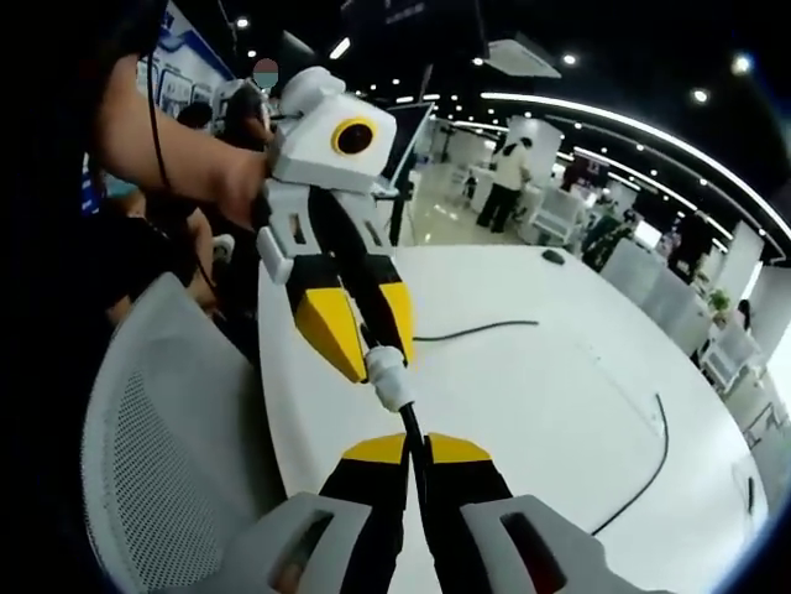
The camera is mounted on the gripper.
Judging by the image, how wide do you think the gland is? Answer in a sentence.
A grasp on the gland requires a jaw opening of about 0.7 in.
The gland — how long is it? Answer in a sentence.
The estimated length of the gland is 1.3 in.
